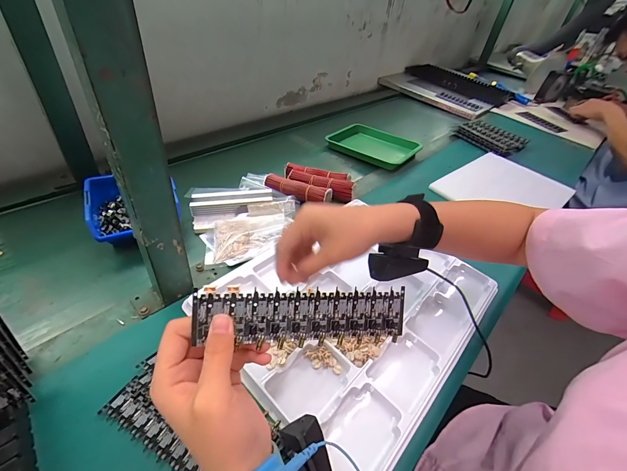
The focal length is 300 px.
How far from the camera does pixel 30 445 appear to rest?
25.5 cm

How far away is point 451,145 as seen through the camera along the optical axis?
2.800ft

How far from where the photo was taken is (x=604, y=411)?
19.3 cm

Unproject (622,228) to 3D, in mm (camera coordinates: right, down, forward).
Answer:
(251, -6, 242)

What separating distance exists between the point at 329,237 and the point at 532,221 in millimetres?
231

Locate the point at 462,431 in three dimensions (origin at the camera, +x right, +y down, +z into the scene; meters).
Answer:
(0.217, 0.285, 0.435)

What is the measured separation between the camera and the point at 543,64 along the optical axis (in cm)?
117.9

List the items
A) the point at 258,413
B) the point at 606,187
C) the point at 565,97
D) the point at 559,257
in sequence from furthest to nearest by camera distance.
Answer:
the point at 565,97
the point at 606,187
the point at 559,257
the point at 258,413

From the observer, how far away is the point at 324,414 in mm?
297

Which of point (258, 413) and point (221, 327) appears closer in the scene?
point (221, 327)

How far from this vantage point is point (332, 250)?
0.913ft

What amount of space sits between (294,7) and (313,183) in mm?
573

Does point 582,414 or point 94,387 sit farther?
point 94,387

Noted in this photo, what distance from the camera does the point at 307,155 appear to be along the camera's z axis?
2.534ft

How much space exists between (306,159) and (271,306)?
606 millimetres

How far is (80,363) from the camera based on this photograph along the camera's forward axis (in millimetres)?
312

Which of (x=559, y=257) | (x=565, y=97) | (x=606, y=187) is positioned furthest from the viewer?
(x=565, y=97)

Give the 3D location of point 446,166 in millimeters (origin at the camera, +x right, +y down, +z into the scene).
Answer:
(328, -170, 737)

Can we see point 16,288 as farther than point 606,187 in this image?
No

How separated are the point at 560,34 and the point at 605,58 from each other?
0.89 m

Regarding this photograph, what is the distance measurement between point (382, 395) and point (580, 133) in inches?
47.30

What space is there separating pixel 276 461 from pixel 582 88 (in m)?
1.72

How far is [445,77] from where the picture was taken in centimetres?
122.6
